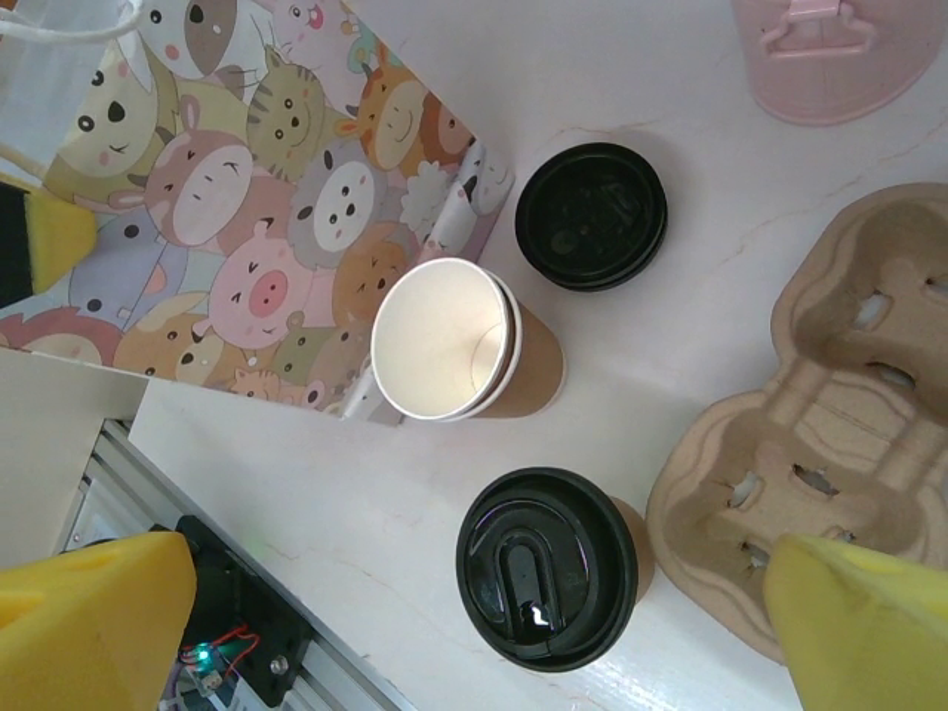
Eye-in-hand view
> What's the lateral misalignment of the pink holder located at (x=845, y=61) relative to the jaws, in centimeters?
right 17.2 centimeters
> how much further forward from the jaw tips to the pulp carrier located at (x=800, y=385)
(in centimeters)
16.1 centimeters
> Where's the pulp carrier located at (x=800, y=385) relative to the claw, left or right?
right
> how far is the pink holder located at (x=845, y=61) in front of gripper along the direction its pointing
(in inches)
9.3 inches
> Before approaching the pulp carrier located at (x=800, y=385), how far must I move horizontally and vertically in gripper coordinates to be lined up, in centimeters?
right 14.7 centimeters, down 5.8 centimeters
